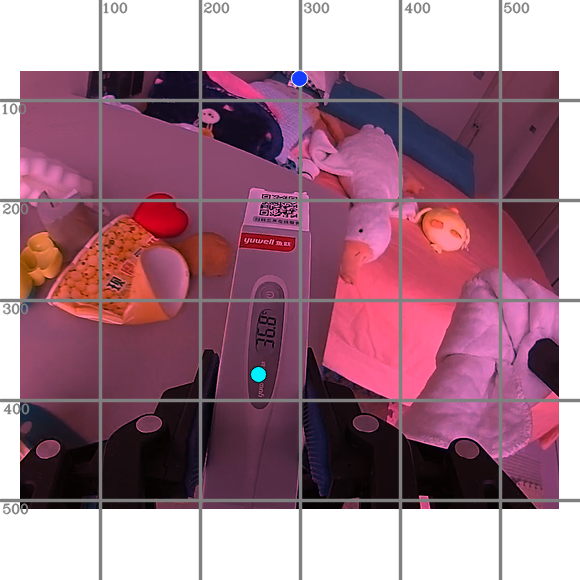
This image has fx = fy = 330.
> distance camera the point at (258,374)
I'd say 97mm.
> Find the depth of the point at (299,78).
It's about 1564mm away.
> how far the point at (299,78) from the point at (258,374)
Roughly 1879mm in a straight line.
